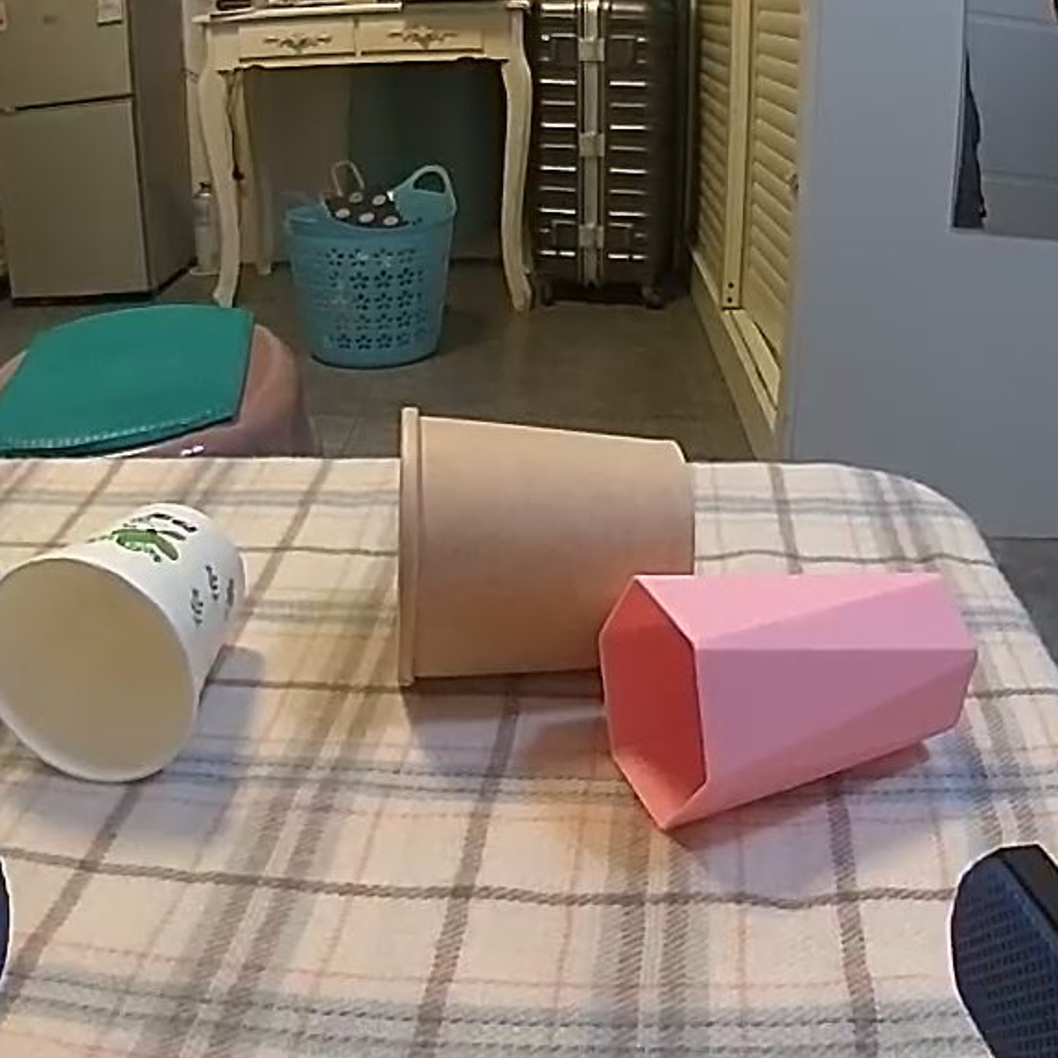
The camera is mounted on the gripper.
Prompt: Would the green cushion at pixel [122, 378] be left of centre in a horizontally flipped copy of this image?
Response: no

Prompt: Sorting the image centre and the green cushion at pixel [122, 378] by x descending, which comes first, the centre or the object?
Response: the centre

